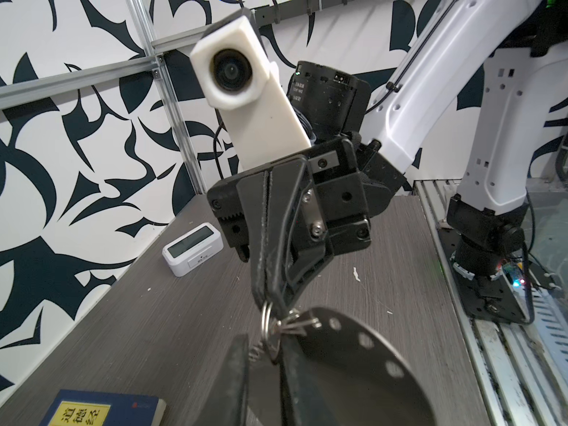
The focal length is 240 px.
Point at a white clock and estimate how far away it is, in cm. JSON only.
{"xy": [194, 249], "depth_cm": 57.9}
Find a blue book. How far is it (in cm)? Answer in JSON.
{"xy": [100, 415], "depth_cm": 35.5}
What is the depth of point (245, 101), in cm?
14.0
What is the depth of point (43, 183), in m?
0.50
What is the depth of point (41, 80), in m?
0.46
